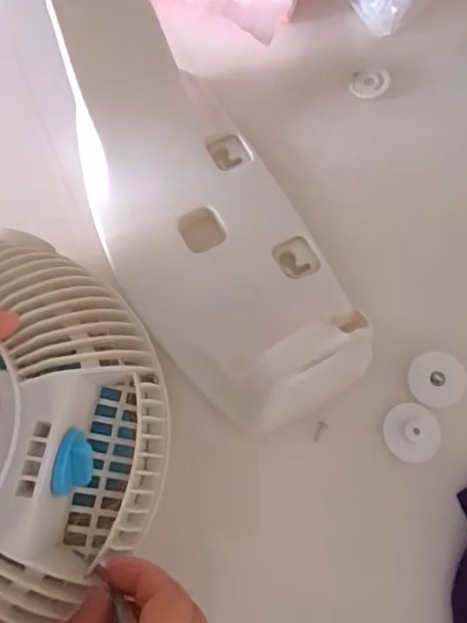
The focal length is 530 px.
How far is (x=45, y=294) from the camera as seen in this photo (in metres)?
0.313

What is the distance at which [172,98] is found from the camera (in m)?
0.386

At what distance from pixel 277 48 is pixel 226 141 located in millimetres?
117

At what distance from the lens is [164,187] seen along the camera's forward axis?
0.378 m

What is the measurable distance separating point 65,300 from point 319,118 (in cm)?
25.3

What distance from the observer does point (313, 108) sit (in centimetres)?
42.7

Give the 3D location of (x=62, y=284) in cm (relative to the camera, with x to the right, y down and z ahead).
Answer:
(-10.0, -1.8, 31.3)

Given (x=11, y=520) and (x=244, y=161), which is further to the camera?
(x=244, y=161)

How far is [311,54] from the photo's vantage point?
0.438m

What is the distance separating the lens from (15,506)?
0.226 metres

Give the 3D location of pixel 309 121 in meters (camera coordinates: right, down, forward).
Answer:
(0.063, -0.159, 0.426)

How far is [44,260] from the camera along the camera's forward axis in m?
0.307

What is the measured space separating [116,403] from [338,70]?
1.062 feet

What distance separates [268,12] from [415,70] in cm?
13.8

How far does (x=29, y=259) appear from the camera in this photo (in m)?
0.305

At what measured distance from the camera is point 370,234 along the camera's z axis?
1.456 ft

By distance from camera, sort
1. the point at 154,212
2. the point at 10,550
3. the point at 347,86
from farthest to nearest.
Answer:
the point at 347,86 → the point at 154,212 → the point at 10,550

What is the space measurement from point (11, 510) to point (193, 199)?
23.1 centimetres

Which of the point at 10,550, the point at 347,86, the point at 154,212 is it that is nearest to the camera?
the point at 10,550

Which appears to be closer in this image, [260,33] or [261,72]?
[260,33]

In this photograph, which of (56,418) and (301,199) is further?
(301,199)

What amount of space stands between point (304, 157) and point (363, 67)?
0.092 m

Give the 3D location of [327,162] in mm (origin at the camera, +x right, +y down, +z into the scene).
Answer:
(77, -124, 428)
